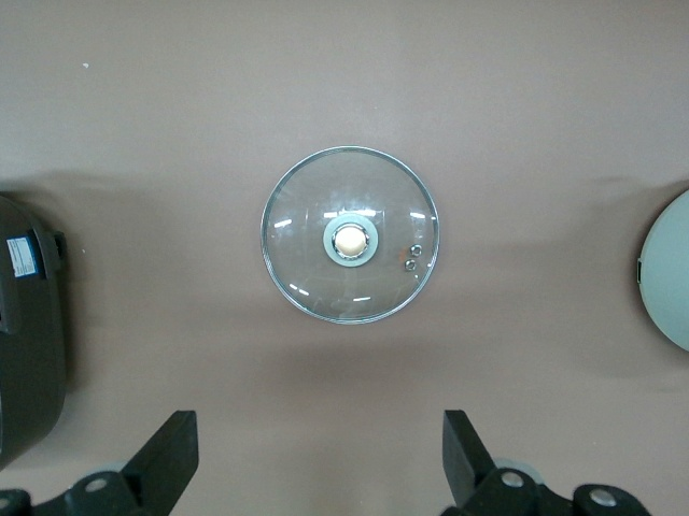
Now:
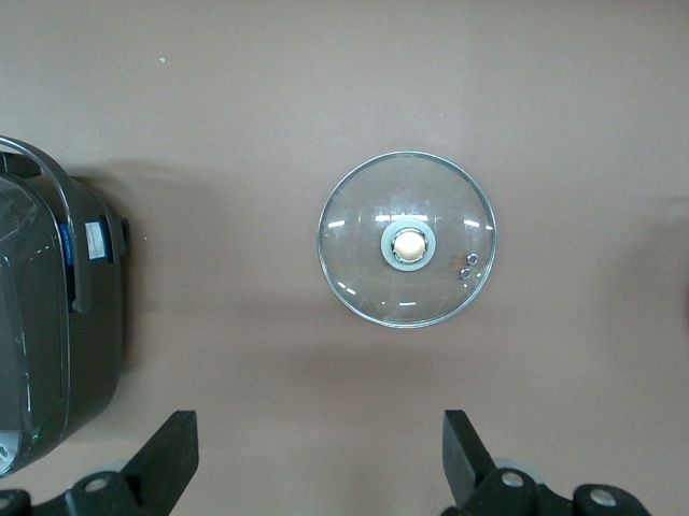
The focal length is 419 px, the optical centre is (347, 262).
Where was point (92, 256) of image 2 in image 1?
[18, 273]
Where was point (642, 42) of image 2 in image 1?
[564, 27]
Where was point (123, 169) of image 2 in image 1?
[53, 181]
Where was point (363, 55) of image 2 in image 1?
[293, 51]
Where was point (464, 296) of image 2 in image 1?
[413, 287]
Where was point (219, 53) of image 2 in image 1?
[145, 56]
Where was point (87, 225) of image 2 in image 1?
[11, 241]
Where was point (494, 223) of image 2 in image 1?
[436, 212]
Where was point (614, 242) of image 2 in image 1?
[554, 224]
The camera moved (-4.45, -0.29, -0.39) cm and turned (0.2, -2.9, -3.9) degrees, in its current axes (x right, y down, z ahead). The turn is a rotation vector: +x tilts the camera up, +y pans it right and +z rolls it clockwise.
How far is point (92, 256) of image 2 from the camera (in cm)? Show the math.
Match in image 1: (18, 273)
Lens distortion: small
Corrected for the turn = (18, 273) rotated by (-0.2, 2.9, 3.9) degrees = (51, 253)
Parallax in x = 51 - 92 = -41 px
Pixels from centre = 51 - 347 = -296 px
Depth = (focal length * move right - pixels from centre * move ahead) / parallax = (419 * (-4.45) - (-296) * (-0.39)) / (-41) = (-1864.55 - 115.44) / (-41) = -1979.99 / (-41) = 48.3 cm
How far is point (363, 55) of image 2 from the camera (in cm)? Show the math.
Match in image 1: (293, 51)
Lens distortion: small
Corrected for the turn = (293, 51) rotated by (-0.2, 2.9, 3.9) degrees = (329, 51)
Parallax in x = 329 - 363 = -34 px
Pixels from centre = 329 - 347 = -18 px
Depth = (focal length * move right - pixels from centre * move ahead) / parallax = (419 * (-4.45) - (-18) * (-0.39)) / (-34) = (-1864.55 - 7.02) / (-34) = -1871.57 / (-34) = 55.0 cm
